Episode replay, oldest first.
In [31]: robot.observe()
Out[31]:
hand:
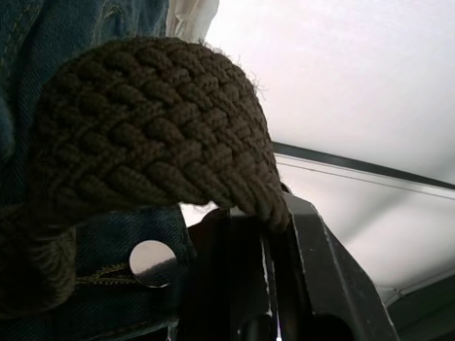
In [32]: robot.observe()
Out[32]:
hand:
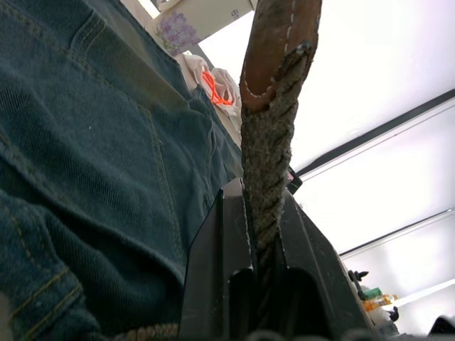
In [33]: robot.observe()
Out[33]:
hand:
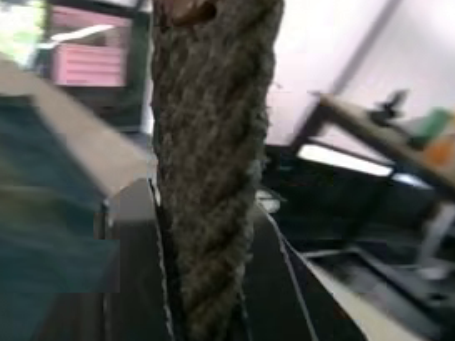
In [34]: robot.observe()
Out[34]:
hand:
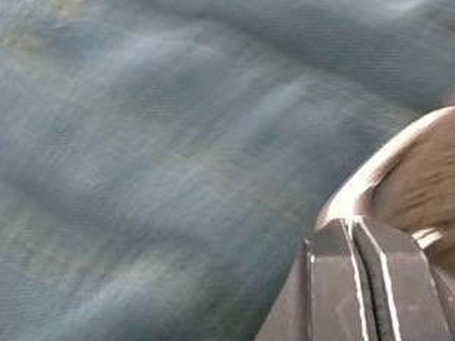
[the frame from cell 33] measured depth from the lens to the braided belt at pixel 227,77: 6.2 cm
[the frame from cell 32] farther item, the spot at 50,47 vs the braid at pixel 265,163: the spot at 50,47
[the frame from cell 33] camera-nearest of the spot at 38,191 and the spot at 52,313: the spot at 52,313
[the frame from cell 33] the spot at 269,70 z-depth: 6.2 cm
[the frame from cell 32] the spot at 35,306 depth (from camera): 8.7 cm
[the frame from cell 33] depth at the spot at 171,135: 7.2 cm
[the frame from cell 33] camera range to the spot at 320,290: 7.4 cm
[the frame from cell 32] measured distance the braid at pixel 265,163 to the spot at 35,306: 8.6 cm
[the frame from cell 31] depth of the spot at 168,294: 10.1 cm
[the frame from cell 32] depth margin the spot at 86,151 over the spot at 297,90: 10.4 cm
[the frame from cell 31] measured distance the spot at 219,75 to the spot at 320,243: 3.6 cm
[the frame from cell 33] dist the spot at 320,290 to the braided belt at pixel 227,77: 2.7 cm
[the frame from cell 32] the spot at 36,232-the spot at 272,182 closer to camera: the spot at 272,182
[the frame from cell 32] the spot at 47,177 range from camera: 13.4 cm
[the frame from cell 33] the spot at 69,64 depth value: 100.7 cm
